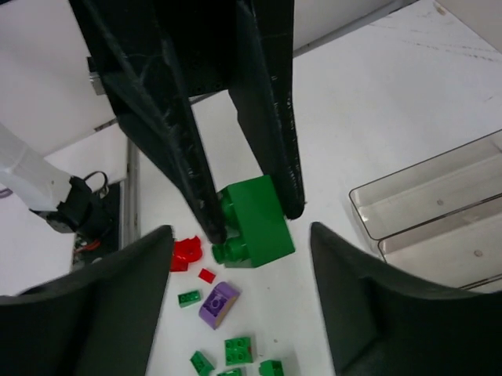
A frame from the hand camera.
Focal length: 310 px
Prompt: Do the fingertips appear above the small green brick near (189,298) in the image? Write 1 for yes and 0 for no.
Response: 1

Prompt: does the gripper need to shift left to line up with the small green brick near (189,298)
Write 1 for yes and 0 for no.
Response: 1

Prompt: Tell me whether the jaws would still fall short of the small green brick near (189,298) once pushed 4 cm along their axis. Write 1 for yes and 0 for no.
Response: 1

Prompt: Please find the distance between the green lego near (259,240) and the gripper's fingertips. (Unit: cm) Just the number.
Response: 3.7

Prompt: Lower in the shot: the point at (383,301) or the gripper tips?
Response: the point at (383,301)

